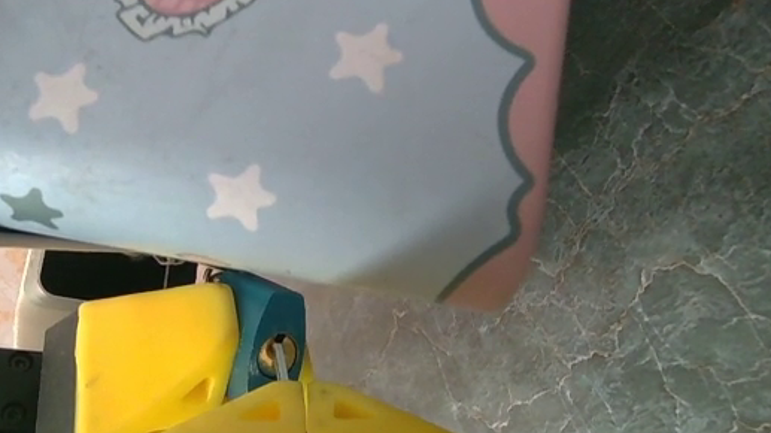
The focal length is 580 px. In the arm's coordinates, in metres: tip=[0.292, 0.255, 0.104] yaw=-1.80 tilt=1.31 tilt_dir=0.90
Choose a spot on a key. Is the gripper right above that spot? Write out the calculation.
Key: pixel (282, 362)
Spot straight below the gripper: (728, 357)
Offset right in the picture ≈ -0.017 m
Offset up in the picture ≈ 0.003 m
Picture right, in the arm's axes = (cos(yaw), sin(yaw)) = (cos(-1.80), sin(-1.80)) = (-0.227, -0.974)
Picture up, in the arm's axes = (-sin(yaw), cos(yaw)) = (0.974, -0.227)
Move = offset right × picture right + offset up × picture up = -0.017 × (-0.227, -0.974) + 0.003 × (0.974, -0.227) = (0.007, 0.016) m
Goal = tip + move = (0.292, 0.255) + (0.007, 0.016) = (0.299, 0.271) m
Length of the move = √(0.007² + 0.016²) = 0.017 m
Lined up (within 0.02 m)? 0.017 < 0.02, so yes
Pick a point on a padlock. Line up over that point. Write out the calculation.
Padlock: pixel (269, 318)
Spot straight below the gripper: (728, 357)
Offset right in the picture ≈ -0.019 m
Offset up in the picture ≈ 0.011 m
Picture right, in the arm's axes = (cos(yaw), sin(yaw)) = (cos(-1.80), sin(-1.80)) = (-0.227, -0.974)
Picture up, in the arm's axes = (-sin(yaw), cos(yaw)) = (0.974, -0.227)
Move = offset right × picture right + offset up × picture up = -0.019 × (-0.227, -0.974) + 0.011 × (0.974, -0.227) = (0.015, 0.016) m
Goal = tip + move = (0.292, 0.255) + (0.015, 0.016) = (0.307, 0.271) m
Length of the move = √(0.015² + 0.016²) = 0.022 m
Lined up to begin with (within 0.02 m)? 0.022 ≥ 0.02, so no
